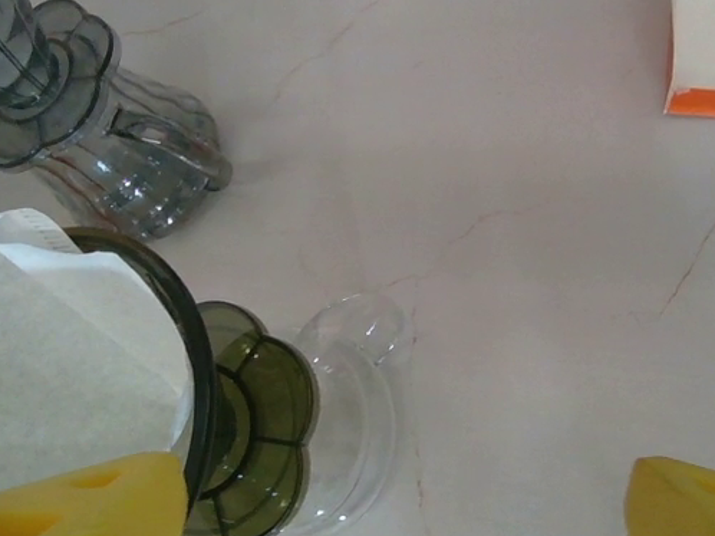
Q: How far must I push the gripper forward so the fingertips line up with the green dripper at (250, 440)? Measure in inches. Tell me briefly.
A: That'd be 3.4 inches.
Q: In the photo, does the green dripper at (250, 440) appear to the left of the hand?
A: yes
